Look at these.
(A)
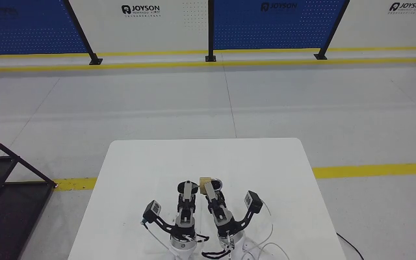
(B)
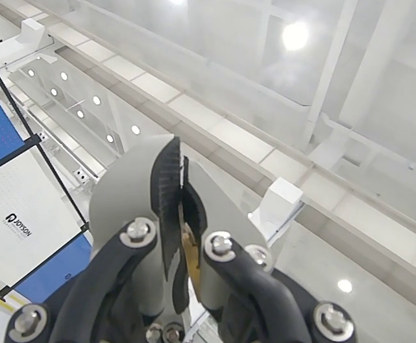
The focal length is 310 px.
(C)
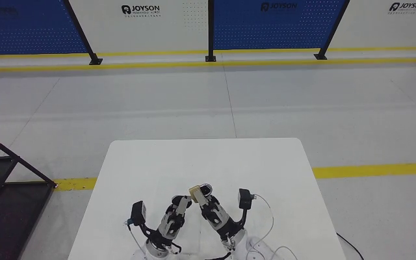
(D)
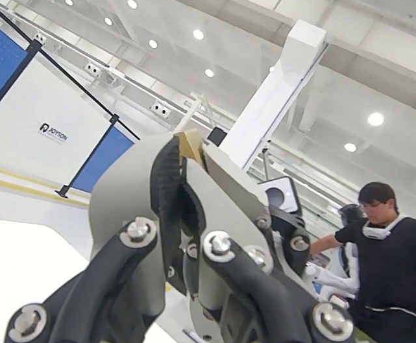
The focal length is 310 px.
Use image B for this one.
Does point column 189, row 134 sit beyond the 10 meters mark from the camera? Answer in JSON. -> {"result": false}
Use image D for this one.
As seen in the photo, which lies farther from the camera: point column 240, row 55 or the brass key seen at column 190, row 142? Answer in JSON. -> {"result": "point column 240, row 55"}
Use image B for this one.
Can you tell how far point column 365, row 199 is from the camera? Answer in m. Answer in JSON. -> {"result_m": 4.18}
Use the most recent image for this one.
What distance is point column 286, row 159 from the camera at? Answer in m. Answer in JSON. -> {"result_m": 7.14}
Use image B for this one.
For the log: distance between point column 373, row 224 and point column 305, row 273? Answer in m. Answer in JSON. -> {"result_m": 1.88}
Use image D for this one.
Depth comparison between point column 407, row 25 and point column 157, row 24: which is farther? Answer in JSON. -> {"result": "point column 157, row 24"}
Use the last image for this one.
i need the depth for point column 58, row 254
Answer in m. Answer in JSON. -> {"result_m": 0.64}
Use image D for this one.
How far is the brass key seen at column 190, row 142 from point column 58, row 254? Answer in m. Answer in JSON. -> {"result_m": 0.61}
